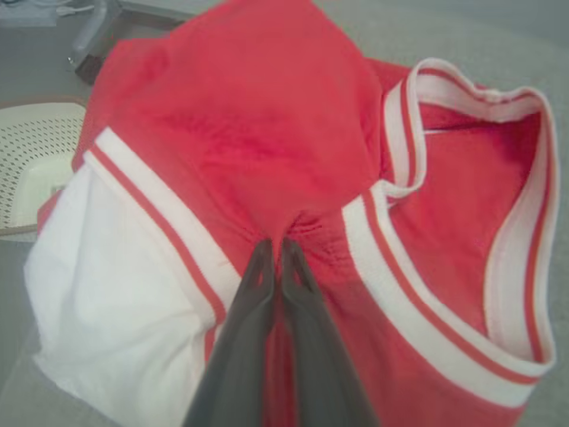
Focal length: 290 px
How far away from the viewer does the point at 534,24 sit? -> 15.2 in
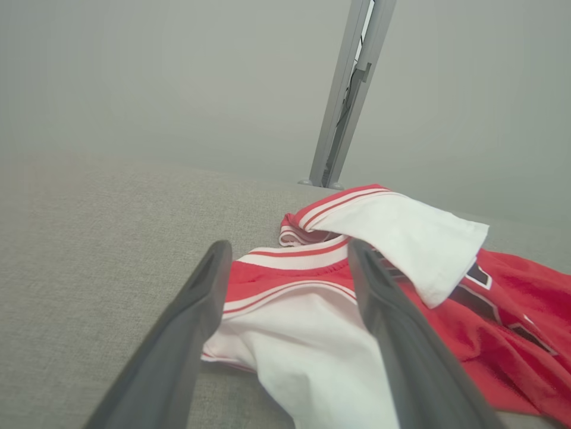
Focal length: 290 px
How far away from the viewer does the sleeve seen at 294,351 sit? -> 5.4 in
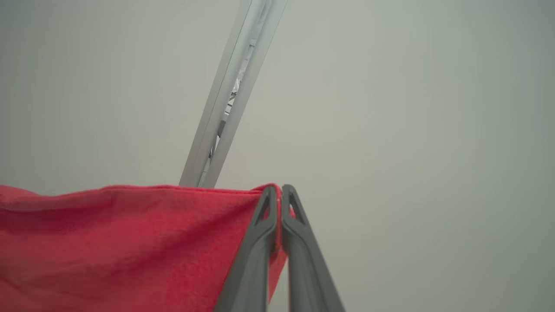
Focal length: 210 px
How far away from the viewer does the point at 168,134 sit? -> 18.8 in
